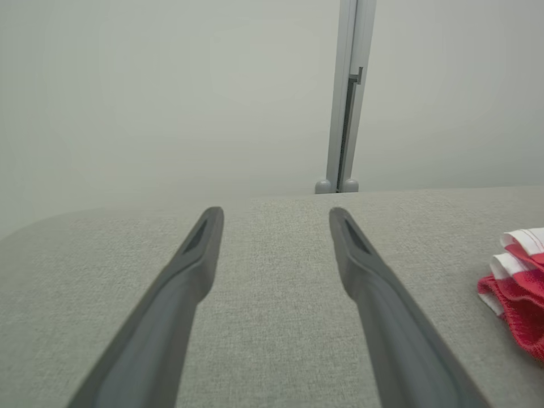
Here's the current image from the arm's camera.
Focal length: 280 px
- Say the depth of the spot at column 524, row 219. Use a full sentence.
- From the viewpoint of this photo, the spot at column 524, row 219 is 30.9 cm away.
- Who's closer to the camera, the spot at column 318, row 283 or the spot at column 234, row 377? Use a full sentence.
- The spot at column 318, row 283 and the spot at column 234, row 377 differ in depth, and the closer of them is the spot at column 234, row 377.
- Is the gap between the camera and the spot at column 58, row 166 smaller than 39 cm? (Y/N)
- N
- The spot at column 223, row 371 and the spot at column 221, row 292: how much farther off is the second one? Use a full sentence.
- The distance from the camera to the spot at column 221, row 292 exceeds that to the spot at column 223, row 371 by 5.6 cm.
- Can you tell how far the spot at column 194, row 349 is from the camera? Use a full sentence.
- The camera sees the spot at column 194, row 349 at a depth of 19.9 cm.
